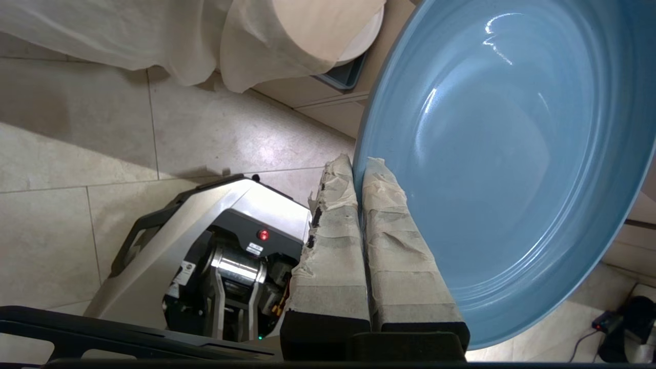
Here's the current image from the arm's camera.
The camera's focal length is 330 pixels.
Operator: Looking at this photo, what's the depth of the surface at x=465, y=261?
Robot: 179 millimeters
Operator: Q: distance between the surface at x=520, y=16 and the surface at x=465, y=261?
Robot: 122 millimeters
Operator: How do the surface at x=166, y=195 and the surface at x=515, y=270 compare, which is closer to the camera?
Robot: the surface at x=515, y=270
